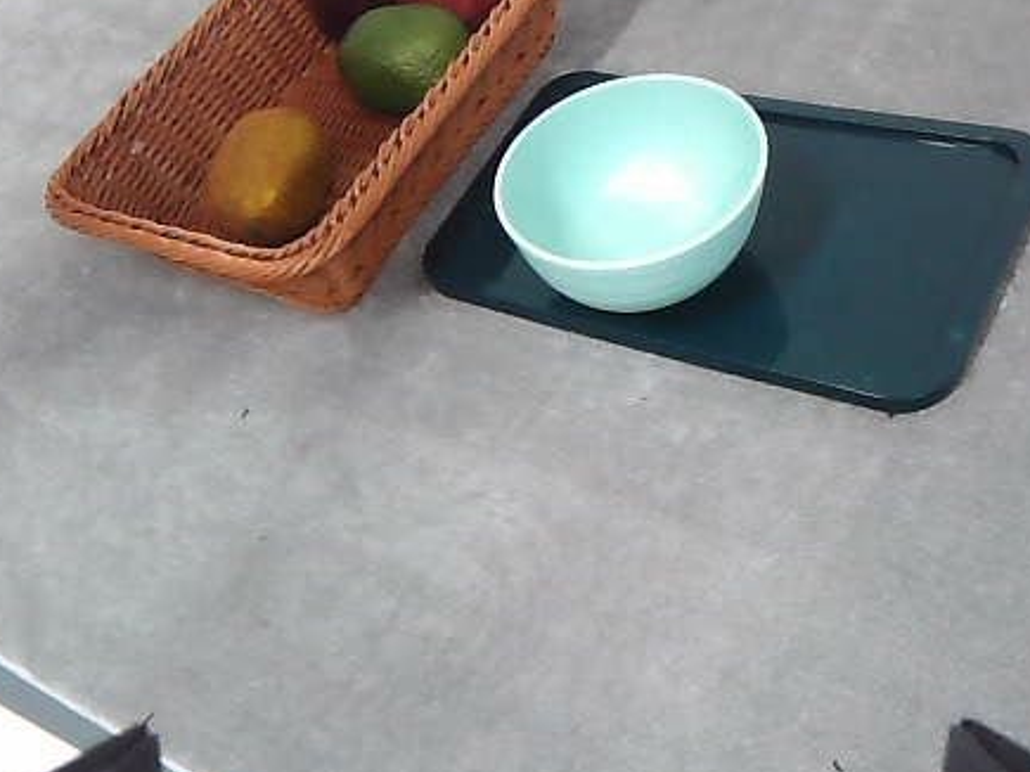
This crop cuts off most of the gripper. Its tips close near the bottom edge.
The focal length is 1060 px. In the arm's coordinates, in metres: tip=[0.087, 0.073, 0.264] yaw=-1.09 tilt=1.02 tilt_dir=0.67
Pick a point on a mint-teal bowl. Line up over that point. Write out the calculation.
Mint-teal bowl: at (628, 188)
Spot straight below the gripper: below the image
Error right in the image ≈ -0.028 m
Error up in the image ≈ 0.376 m
Image right, in the arm's axes = (cos(yaw), sin(yaw)) = (cos(-1.09), sin(-1.09)) = (0.462, -0.887)
Image up, in the arm's axes = (-sin(yaw), cos(yaw)) = (0.887, 0.462)
Move = error right × image right + error up × image up = -0.028 × (0.462, -0.887) + 0.376 × (0.887, 0.462) = (0.321, 0.199) m
Target = tip + move = (0.087, 0.073) + (0.321, 0.199) = (0.408, 0.272) m
Length of the move = √(0.321² + 0.199²) = 0.378 m
Already lined up (within 0.02 m)? 0.378 ≥ 0.02, so no
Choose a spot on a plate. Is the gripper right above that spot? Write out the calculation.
Plate: at (889, 247)
Spot straight below the gripper: below the image
Error right in the image ≈ 0.083 m
Error up in the image ≈ 0.326 m
Image right, in the arm's axes = (cos(yaw), sin(yaw)) = (cos(-1.09), sin(-1.09)) = (0.462, -0.887)
Image up, in the arm's axes = (-sin(yaw), cos(yaw)) = (0.887, 0.462)
Move = error right × image right + error up × image up = 0.083 × (0.462, -0.887) + 0.326 × (0.887, 0.462) = (0.328, 0.077) m
Target = tip + move = (0.087, 0.073) + (0.328, 0.077) = (0.415, 0.150) m
Length of the move = √(0.328² + 0.077²) = 0.337 m
Lined up (within 0.02 m)? 0.337 ≥ 0.02, so no
